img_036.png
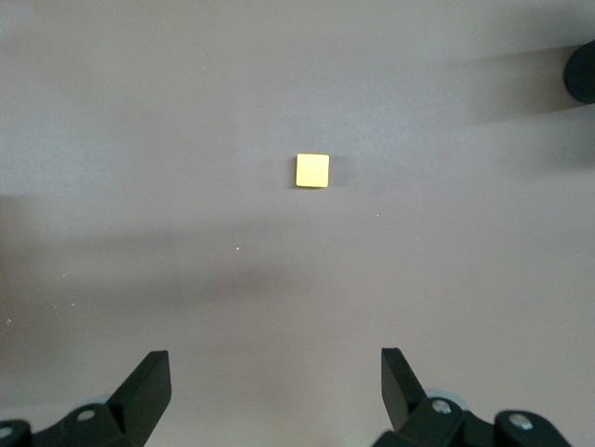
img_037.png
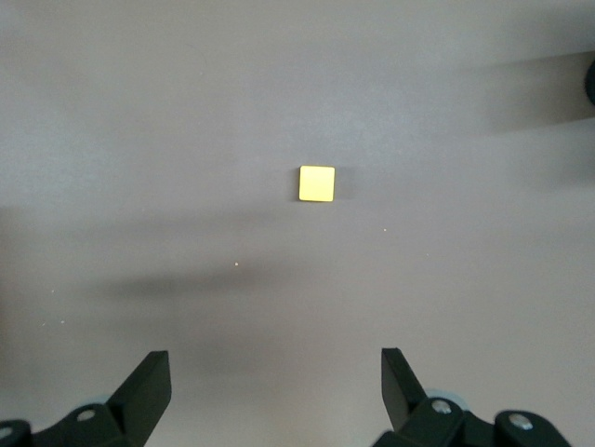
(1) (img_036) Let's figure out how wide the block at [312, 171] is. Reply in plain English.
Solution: Probably around 52 millimetres.
